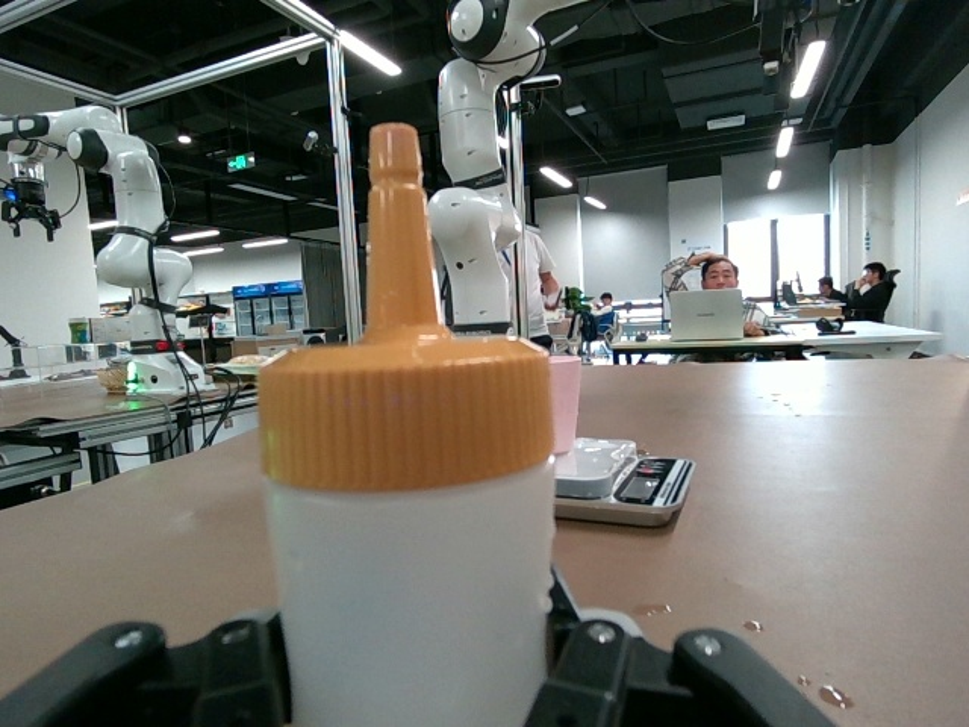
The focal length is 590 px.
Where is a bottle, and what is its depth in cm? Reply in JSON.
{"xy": [409, 438], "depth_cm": 8.9}
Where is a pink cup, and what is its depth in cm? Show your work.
Position in the image: (567, 367)
Edges: (565, 356), (565, 452)
Size in the image = 452 - 356 = 96 px
Physical size ≈ 8.6 cm
Distance from the camera = focal length · physical size / size in the image = 590 · 8.6 / 96 = 52.9 cm
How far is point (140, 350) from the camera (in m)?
1.531
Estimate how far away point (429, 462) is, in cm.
9.0
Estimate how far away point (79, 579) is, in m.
0.400
